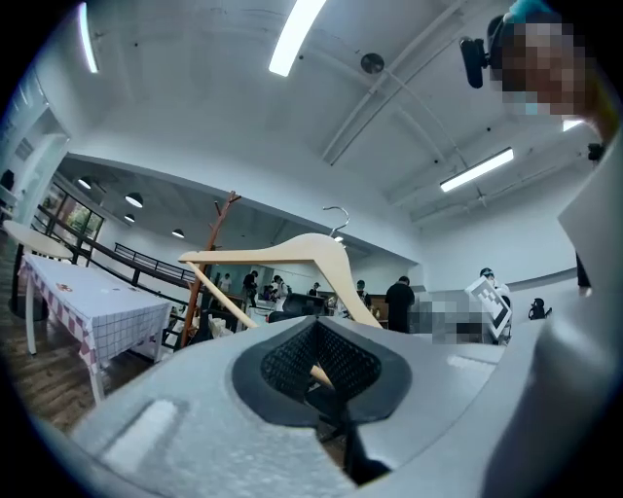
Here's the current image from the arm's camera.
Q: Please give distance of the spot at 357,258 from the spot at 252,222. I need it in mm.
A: Straight line: 3991 mm.
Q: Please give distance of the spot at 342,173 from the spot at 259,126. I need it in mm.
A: Straight line: 1652 mm.
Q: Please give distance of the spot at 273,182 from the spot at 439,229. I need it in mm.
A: Straight line: 3591 mm.
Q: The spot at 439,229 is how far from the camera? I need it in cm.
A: 274.0 cm or so.
